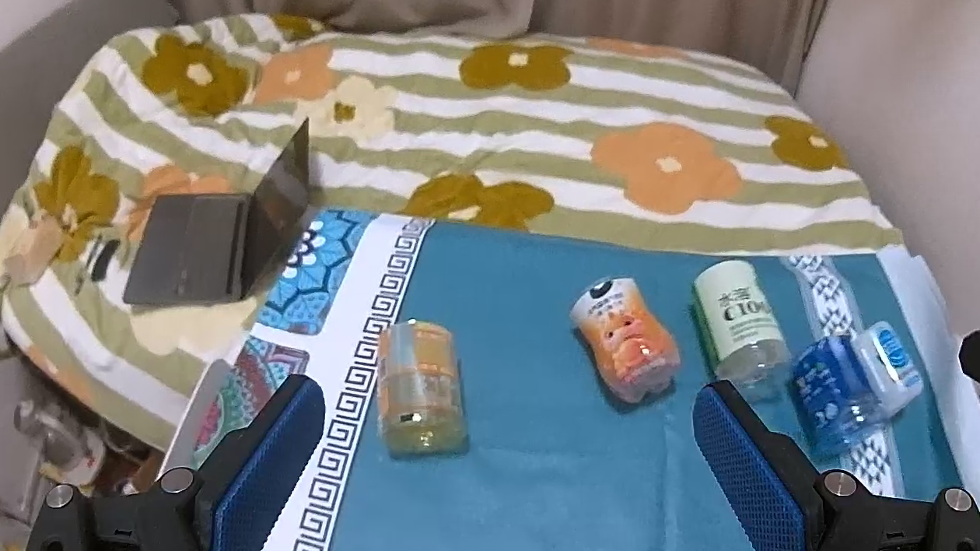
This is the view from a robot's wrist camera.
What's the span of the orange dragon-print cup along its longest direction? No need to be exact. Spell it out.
Nine centimetres.
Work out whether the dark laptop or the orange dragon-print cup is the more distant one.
The dark laptop.
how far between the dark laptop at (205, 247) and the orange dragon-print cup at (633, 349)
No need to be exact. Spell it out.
Seventy-one centimetres.
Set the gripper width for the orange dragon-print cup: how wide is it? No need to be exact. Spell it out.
Five centimetres.
